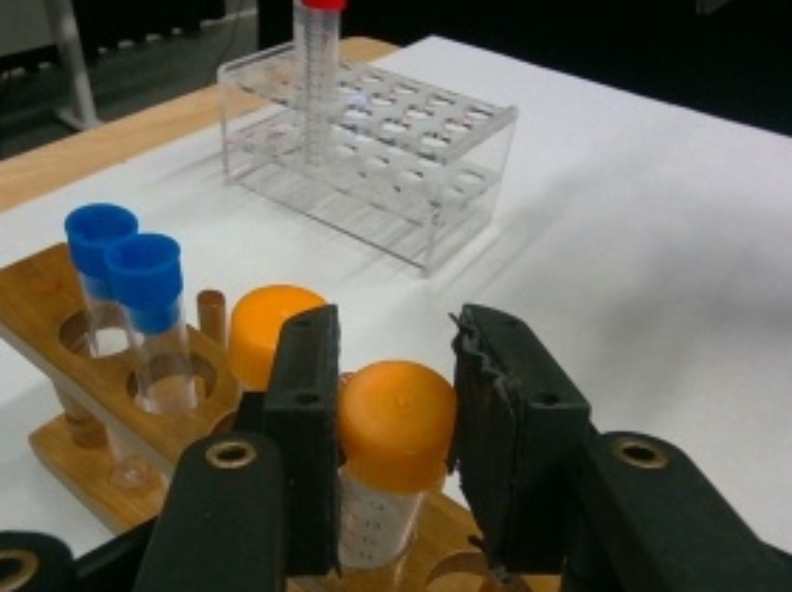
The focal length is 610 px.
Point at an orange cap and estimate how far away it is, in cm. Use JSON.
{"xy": [396, 407], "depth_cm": 9.3}
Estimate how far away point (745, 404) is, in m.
0.280
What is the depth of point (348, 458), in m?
0.095
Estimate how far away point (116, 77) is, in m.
2.127
